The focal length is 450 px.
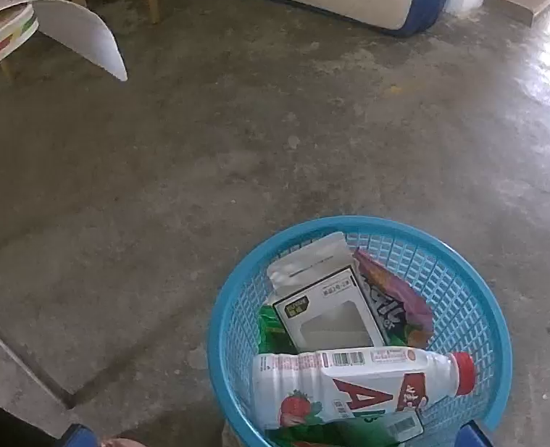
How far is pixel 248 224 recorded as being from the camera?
0.747 meters

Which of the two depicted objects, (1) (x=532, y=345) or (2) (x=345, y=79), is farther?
(2) (x=345, y=79)

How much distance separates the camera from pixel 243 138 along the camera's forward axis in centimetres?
89.0

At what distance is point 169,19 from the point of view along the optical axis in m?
1.307

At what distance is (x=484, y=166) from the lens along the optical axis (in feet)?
2.719

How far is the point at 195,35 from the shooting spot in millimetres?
1211

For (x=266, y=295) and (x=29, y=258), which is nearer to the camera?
(x=266, y=295)

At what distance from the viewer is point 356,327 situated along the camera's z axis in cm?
40.6

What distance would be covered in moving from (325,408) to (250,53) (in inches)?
38.89

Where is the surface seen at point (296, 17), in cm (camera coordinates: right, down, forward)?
(6.4, -63.6, 125.8)

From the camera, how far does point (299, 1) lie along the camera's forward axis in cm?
130.0

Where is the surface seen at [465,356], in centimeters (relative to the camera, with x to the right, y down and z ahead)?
(18.0, 11.9, 37.6)

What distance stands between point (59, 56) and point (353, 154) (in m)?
0.990

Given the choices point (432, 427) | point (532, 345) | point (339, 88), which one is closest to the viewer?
point (432, 427)

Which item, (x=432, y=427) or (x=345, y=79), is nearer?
(x=432, y=427)

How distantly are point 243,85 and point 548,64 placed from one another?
950 mm

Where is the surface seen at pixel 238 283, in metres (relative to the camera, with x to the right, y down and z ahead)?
(-0.034, 0.054, 0.401)

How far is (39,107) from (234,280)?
0.942 metres

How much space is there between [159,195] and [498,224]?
0.616 meters

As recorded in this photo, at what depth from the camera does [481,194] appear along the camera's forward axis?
2.554ft

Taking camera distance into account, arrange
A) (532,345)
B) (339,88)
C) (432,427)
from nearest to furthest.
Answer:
(432,427)
(532,345)
(339,88)

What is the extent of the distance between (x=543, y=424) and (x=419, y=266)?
33.6 centimetres

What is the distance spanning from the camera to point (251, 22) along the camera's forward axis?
124.5cm
